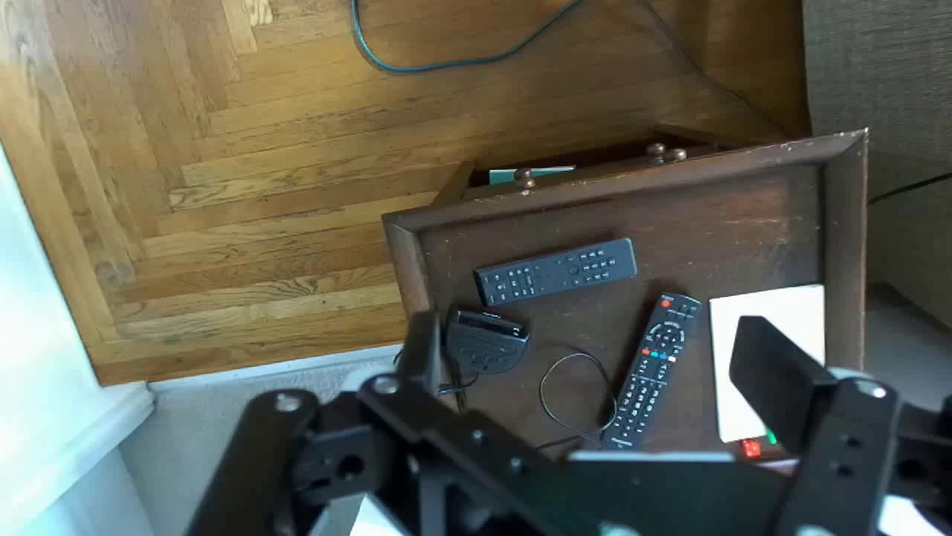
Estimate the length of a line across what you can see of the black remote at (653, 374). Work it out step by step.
Real size ~ 4.9 cm
Edges: (632, 366), (669, 381)
Size in the image = sqrt((669 - 632)**2 + (381 - 366)**2) = 40 px
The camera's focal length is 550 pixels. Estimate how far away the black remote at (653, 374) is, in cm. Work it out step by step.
Distance = focal length * real size / size in the image = 550 * 4.9 / 40 = 67.4 cm
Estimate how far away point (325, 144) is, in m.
1.275
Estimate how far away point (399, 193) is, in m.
1.298
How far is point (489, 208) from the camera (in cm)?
59.0
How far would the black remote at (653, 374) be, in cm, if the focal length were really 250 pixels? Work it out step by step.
Distance = focal length * real size / size in the image = 250 * 4.9 / 40 = 30.6 cm
